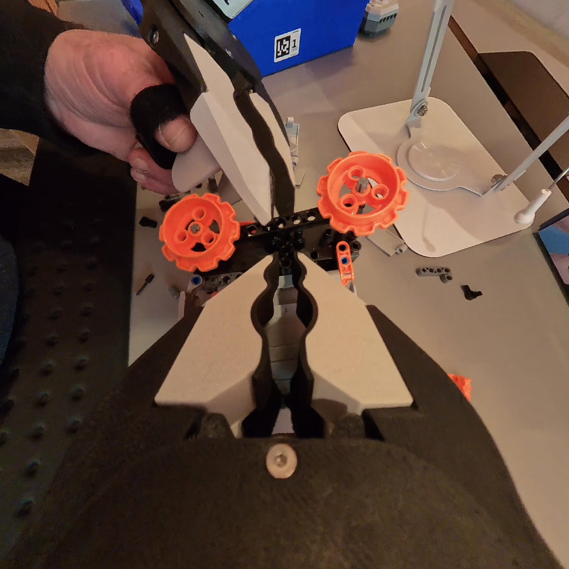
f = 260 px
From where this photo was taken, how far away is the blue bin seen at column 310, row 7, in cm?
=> 31.9
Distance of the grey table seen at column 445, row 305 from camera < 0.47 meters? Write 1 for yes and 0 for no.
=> 1
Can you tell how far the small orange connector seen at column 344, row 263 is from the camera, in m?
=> 0.136
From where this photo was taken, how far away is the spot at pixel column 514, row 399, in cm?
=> 22.9
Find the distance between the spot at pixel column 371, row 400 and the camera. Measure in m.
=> 0.065
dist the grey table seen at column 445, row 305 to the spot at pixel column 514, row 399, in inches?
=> 3.7
